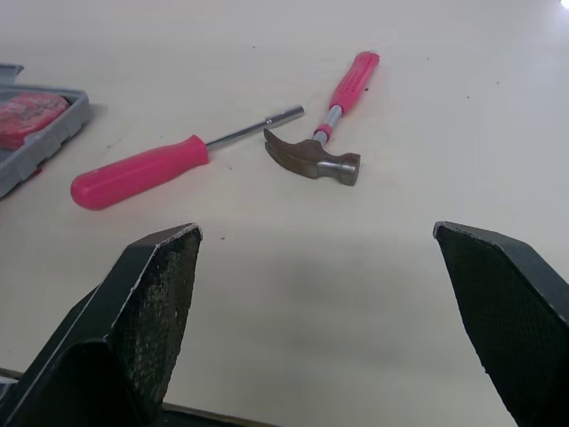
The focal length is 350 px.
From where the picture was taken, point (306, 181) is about 22 centimeters away.
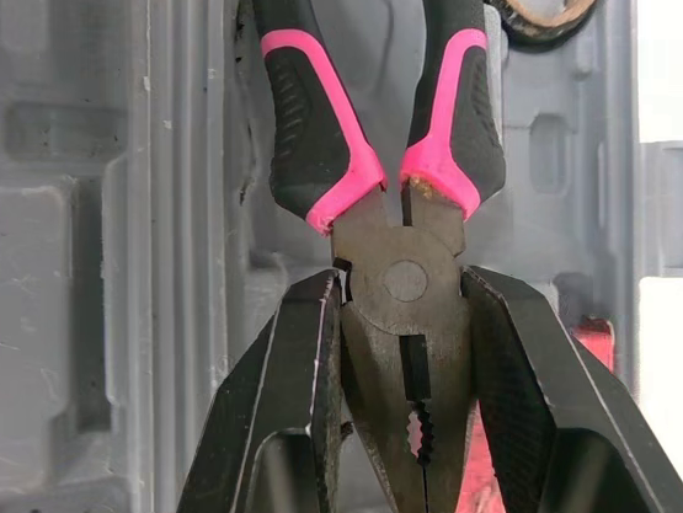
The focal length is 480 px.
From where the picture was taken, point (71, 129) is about 11 centimeters away.
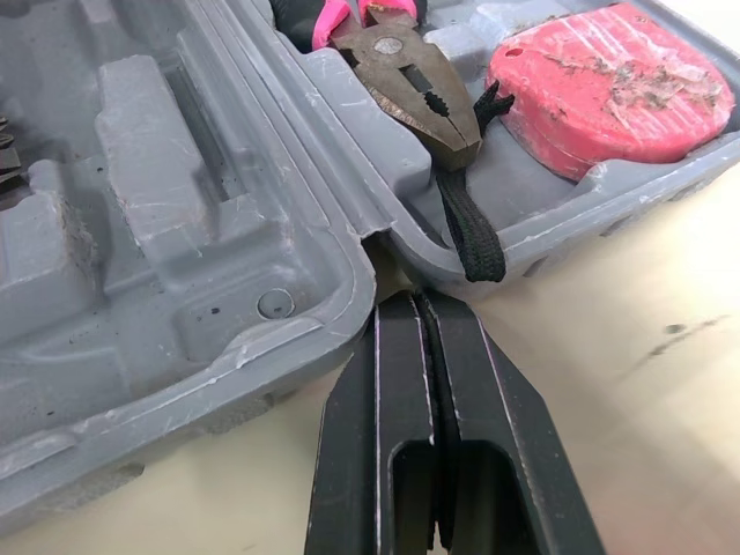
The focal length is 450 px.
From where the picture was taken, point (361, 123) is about 11 centimeters away.
